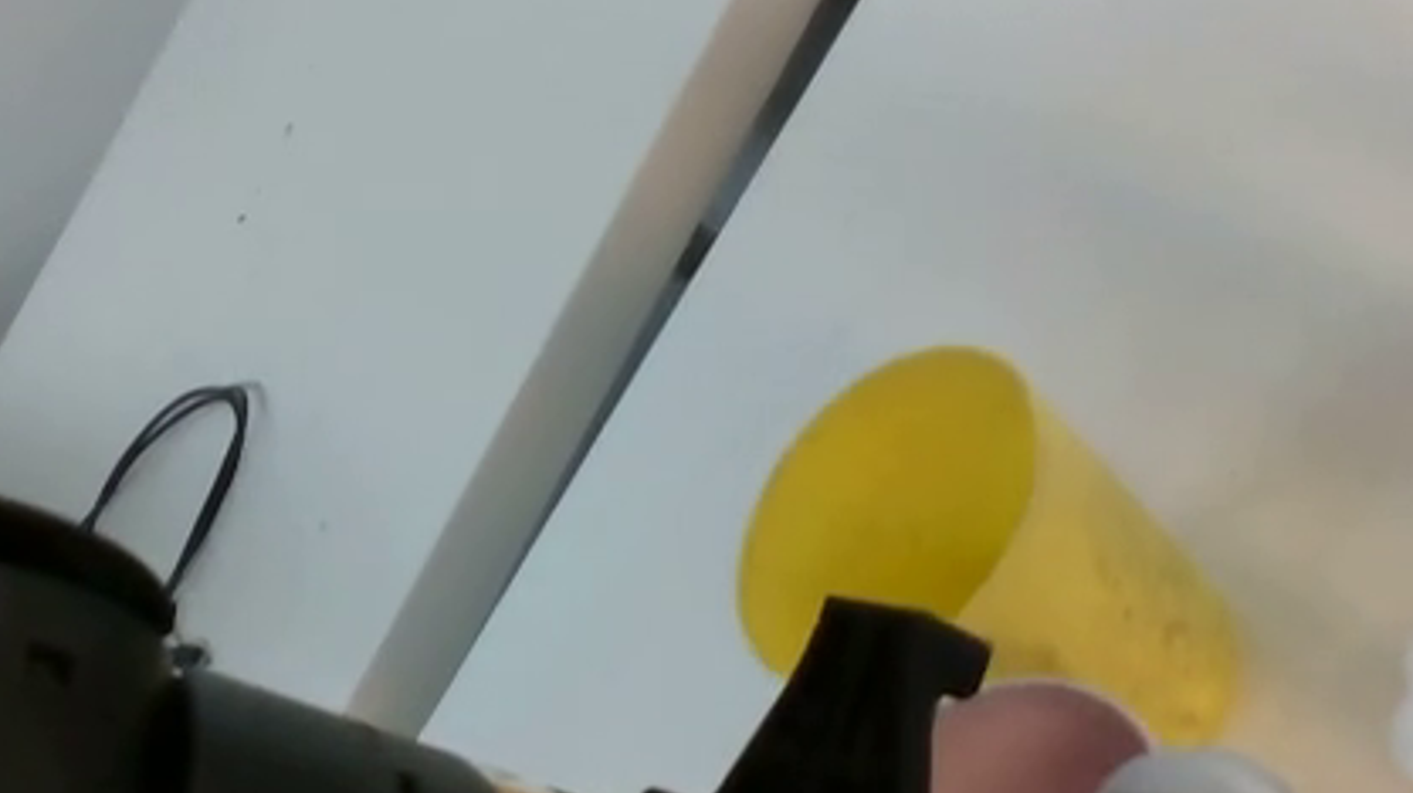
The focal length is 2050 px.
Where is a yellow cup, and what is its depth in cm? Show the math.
Pixel: (936, 493)
Edge pixels: (764, 491), (1194, 567)
Size in the image = √((1194 − 764)² + (567 − 491)²) = 437 px
Actual size ≈ 9.1 cm
Depth = focal length × actual size / size in the image = 2050 × 9.1 / 437 = 42.7 cm
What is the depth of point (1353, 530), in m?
0.440
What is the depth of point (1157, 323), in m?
0.510
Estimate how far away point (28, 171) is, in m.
1.414
